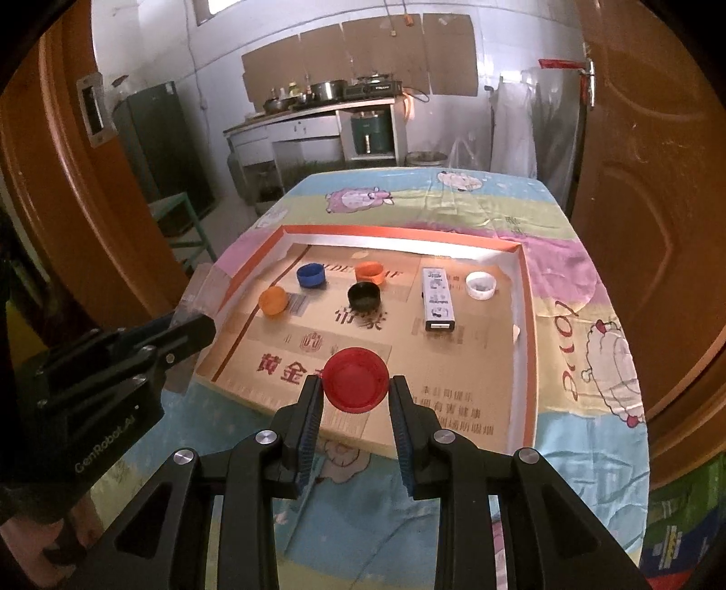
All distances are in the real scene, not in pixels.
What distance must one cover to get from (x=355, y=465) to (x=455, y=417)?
78 millimetres

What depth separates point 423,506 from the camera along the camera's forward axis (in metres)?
0.143

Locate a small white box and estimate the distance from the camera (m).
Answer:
[438, 299], 0.241 m

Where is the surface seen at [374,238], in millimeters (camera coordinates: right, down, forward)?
(20, -85, 320)

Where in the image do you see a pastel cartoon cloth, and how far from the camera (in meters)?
(586, 282), 0.249 meters

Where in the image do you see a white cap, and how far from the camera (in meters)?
[480, 284], 0.255 meters

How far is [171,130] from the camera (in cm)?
173.7

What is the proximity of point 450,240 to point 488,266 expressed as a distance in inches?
1.95

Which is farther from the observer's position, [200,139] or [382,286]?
[200,139]

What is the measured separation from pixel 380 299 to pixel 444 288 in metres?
0.062

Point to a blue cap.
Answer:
[311, 275]

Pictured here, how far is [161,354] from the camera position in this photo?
10.8 cm

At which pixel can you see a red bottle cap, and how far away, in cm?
(357, 379), 12.5 cm

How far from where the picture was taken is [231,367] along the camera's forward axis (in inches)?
9.57

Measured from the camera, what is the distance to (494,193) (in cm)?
42.0

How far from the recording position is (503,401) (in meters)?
0.181

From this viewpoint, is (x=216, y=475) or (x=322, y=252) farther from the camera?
(x=322, y=252)

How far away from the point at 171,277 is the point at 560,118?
1.685 meters

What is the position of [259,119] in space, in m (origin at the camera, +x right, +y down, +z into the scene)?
(-0.647, -1.264, 1.454)

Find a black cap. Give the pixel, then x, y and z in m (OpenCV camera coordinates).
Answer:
(364, 295), at (0.006, -0.014, 0.260)

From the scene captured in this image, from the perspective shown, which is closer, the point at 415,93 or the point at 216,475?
the point at 216,475

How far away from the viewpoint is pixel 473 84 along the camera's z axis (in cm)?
130.8

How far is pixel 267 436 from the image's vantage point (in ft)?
0.246
